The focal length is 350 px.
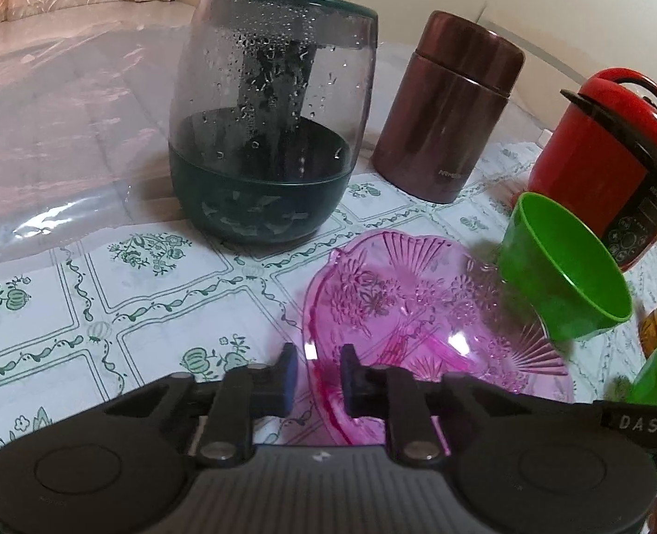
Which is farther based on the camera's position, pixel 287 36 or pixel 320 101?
pixel 320 101

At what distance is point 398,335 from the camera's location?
216mm

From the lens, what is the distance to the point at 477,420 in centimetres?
6.8

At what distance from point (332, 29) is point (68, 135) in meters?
0.263

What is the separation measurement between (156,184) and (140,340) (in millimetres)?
135

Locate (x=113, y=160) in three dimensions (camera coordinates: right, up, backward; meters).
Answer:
(-0.179, 0.089, -0.239)

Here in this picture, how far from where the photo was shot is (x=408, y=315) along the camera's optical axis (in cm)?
22.8

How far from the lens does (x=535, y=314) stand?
0.724ft

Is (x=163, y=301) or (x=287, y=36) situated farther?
(x=163, y=301)

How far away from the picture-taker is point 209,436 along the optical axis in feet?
0.209

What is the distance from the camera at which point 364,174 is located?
1.150 feet

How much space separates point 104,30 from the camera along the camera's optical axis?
51.2 centimetres

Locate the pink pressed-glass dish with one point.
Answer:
(423, 317)

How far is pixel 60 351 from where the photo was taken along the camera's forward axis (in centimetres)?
13.0

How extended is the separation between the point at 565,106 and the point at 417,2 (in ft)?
2.785

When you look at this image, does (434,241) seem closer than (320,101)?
No

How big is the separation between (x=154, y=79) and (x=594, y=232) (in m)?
0.584

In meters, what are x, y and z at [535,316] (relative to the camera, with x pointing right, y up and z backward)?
(0.151, -0.036, -0.219)
